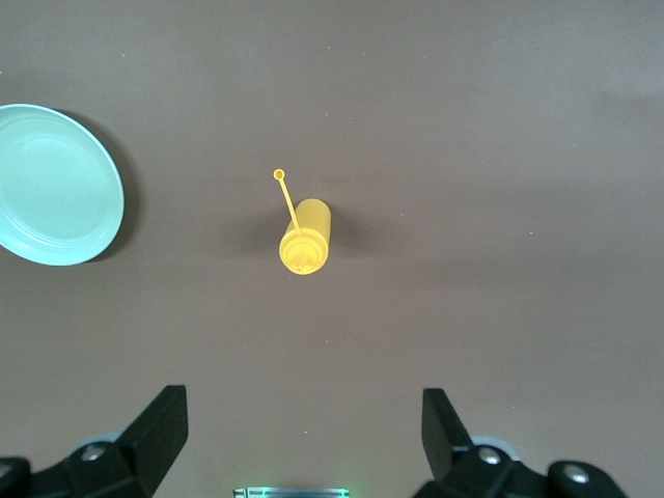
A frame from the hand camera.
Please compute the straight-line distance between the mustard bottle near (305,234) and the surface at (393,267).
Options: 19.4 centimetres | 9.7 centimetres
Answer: 19.4 centimetres
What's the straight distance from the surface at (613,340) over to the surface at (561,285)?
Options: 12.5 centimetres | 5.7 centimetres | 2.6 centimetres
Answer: 12.5 centimetres
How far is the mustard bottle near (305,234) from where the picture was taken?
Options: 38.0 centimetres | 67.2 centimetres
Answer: 38.0 centimetres
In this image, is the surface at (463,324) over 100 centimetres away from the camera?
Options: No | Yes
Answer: No
